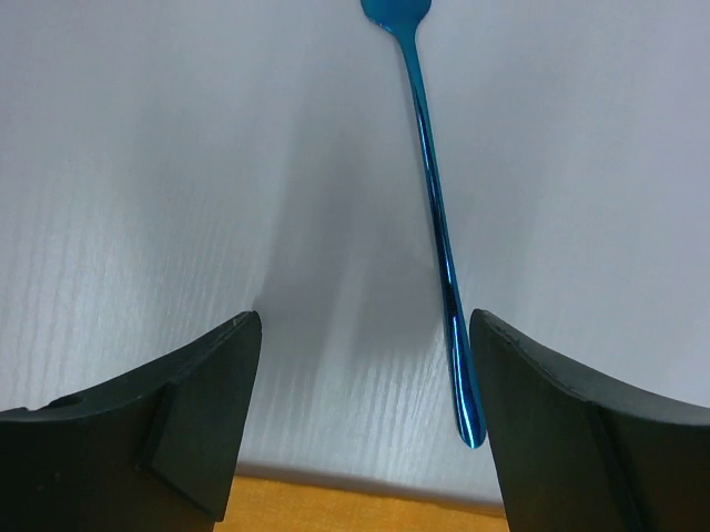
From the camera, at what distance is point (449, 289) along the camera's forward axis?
0.530ft

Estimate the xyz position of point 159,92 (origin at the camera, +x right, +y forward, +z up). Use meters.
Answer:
(-0.063, 0.135, 0.055)

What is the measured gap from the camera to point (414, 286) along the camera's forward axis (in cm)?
16.0

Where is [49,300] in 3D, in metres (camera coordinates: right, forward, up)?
(-0.102, 0.140, -0.011)

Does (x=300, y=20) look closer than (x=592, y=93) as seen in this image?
Yes

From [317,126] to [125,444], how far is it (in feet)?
0.36

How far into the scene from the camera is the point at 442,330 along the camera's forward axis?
16.5 cm

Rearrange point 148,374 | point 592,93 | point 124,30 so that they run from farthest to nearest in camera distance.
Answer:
point 592,93 → point 124,30 → point 148,374

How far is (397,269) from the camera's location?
15.8 cm

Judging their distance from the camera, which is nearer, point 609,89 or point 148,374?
point 148,374

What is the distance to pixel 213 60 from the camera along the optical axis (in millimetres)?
136

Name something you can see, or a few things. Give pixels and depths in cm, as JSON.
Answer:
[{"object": "blue fork", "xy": [435, 212], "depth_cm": 15.6}]

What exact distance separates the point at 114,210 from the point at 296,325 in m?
0.07

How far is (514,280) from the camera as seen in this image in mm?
166

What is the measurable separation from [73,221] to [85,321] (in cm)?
3.4

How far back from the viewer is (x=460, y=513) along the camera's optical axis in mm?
178

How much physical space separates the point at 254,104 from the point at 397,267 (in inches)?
2.90

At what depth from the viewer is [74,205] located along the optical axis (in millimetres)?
137
